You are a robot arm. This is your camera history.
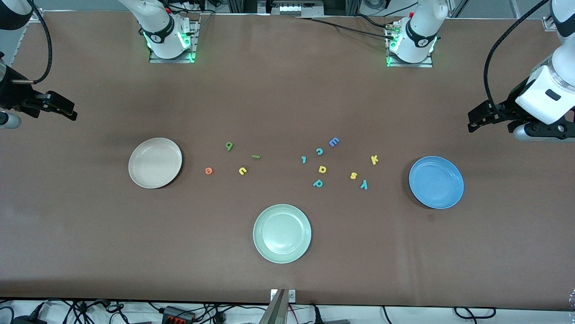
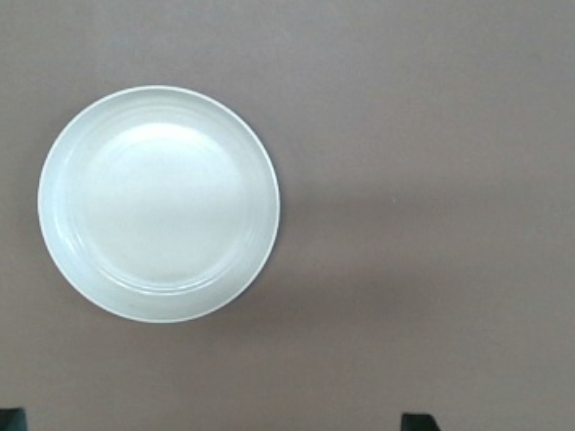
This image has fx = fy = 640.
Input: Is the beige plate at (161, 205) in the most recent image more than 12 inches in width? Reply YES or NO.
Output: NO
